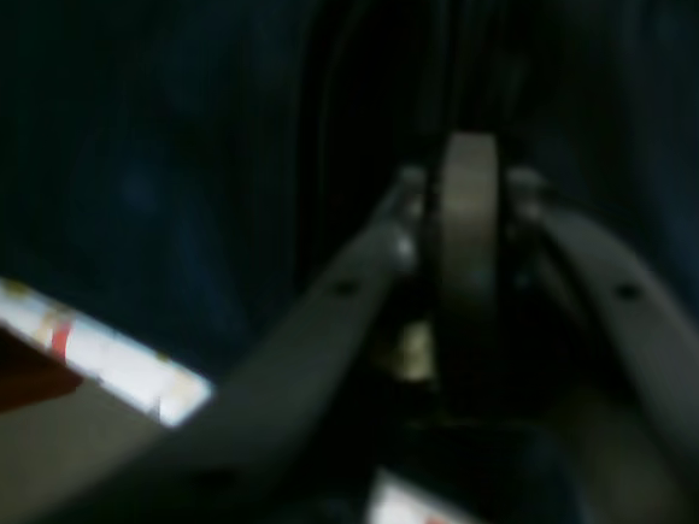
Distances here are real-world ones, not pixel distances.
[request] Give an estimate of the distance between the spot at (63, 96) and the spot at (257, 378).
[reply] Close to 204 millimeters.
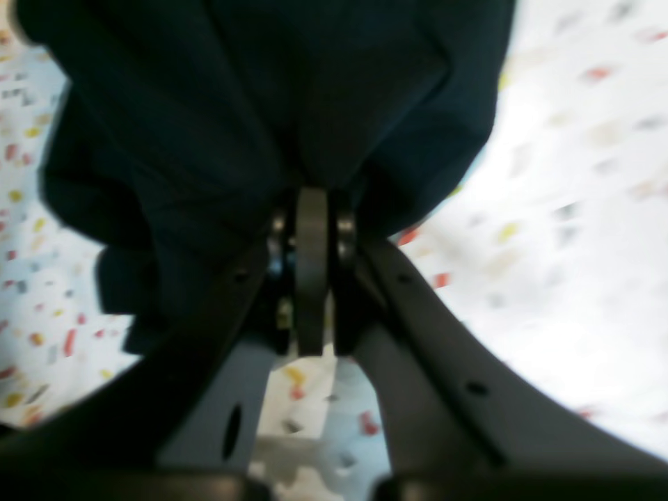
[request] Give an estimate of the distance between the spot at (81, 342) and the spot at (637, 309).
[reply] Close to 320 millimeters.
